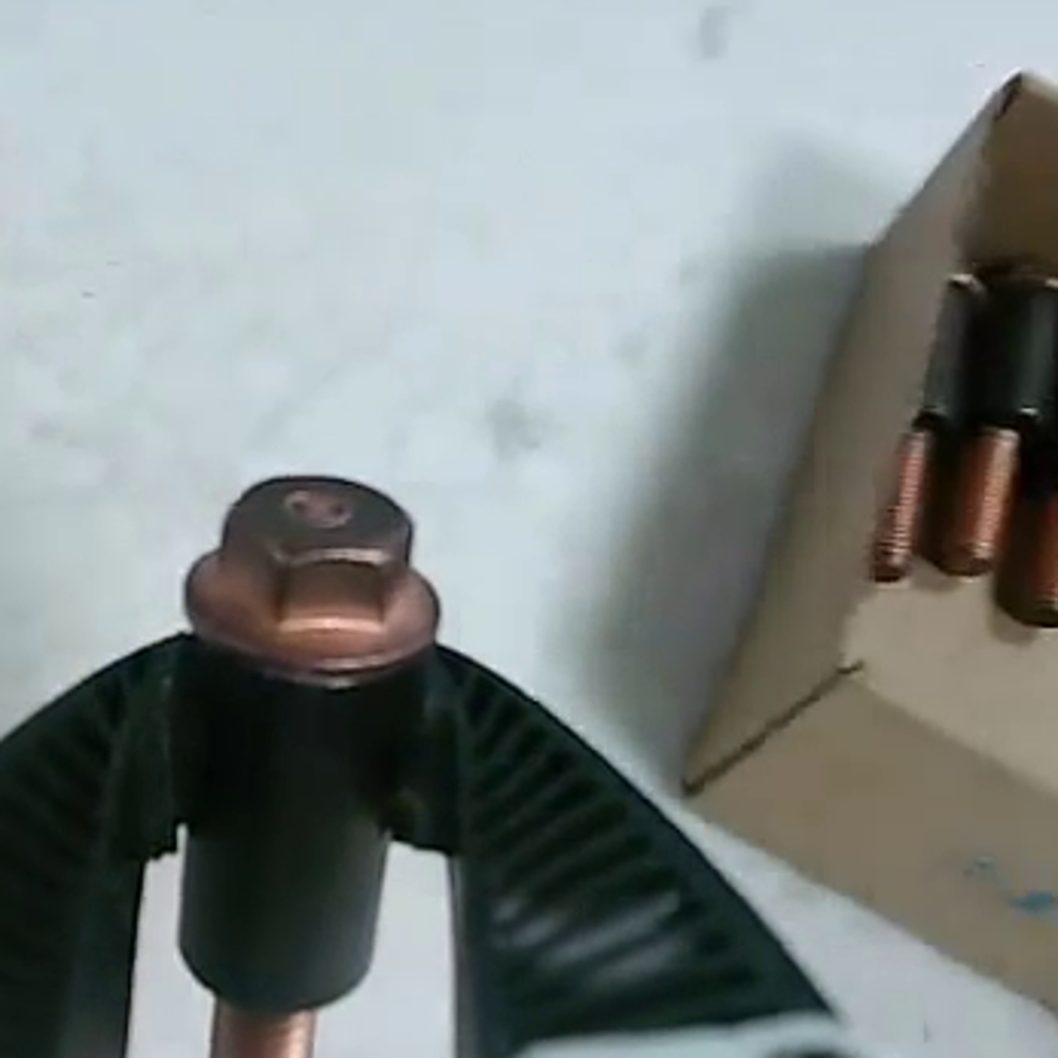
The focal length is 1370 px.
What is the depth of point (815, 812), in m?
0.209
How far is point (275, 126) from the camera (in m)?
0.292
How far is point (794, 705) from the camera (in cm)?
19.5
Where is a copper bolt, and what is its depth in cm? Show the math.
Pixel: (986, 486)
Edge pixels: (966, 573), (999, 427)
Apparent size = sqrt((999 - 966)^2 + (573 - 427)^2) = 150 px
True size ≈ 2.9 cm
Depth = focal length * true size / apparent size = 1370 * 2.9 / 150 = 26.5 cm
